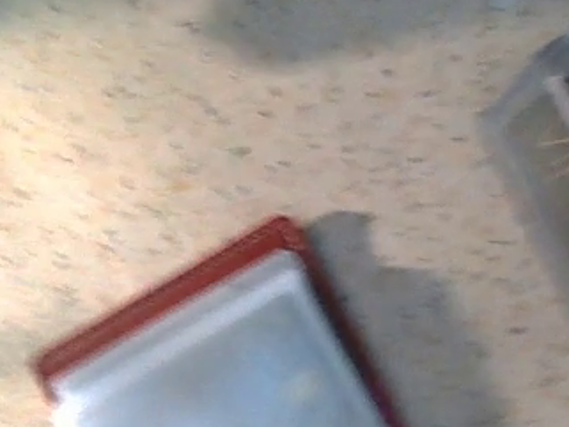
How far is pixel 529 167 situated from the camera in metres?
0.202

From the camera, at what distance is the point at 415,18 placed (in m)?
0.217

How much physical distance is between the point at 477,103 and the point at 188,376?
0.122 meters

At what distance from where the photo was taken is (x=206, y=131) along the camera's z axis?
0.236m

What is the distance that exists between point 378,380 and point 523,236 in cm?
6.2

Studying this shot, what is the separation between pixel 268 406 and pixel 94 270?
0.080m

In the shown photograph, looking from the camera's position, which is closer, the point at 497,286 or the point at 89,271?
the point at 497,286

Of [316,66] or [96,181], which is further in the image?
[96,181]

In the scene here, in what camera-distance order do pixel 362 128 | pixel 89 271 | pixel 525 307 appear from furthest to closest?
pixel 89 271, pixel 362 128, pixel 525 307

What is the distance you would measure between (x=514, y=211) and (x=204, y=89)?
108 mm

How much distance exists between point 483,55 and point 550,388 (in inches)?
4.03

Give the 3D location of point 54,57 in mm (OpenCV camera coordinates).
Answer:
(-79, -54, 256)

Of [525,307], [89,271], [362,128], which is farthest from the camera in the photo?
[89,271]

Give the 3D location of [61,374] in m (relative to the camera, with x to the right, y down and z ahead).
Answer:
(-0.074, 0.054, 0.236)

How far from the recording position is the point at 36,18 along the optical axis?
0.260 m

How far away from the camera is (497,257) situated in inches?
8.00

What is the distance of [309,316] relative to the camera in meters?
0.207

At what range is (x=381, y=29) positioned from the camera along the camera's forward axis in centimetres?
22.0

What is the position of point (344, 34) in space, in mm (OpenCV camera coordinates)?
(20, -56, 224)

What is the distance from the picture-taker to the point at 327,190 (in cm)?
22.1

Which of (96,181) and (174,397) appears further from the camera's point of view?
(96,181)

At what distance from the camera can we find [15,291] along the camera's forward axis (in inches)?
10.00

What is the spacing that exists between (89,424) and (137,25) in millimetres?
133
